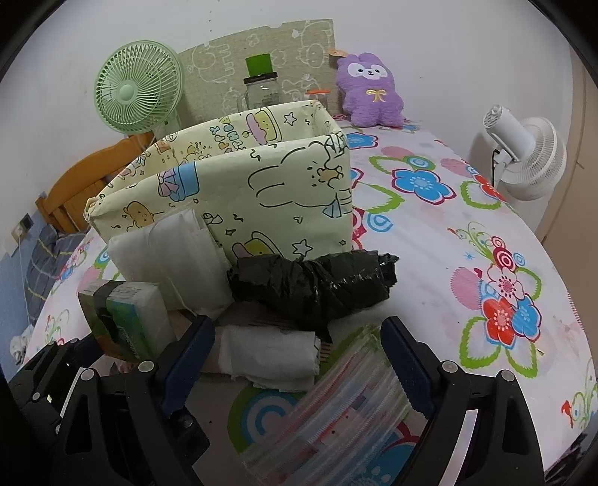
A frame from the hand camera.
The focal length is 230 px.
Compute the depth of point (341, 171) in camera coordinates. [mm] 115 mm
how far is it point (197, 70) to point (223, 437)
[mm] 710 mm
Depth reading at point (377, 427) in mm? 91 mm
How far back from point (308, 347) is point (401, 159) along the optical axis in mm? 173 mm
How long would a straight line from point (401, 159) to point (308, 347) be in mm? 294 mm
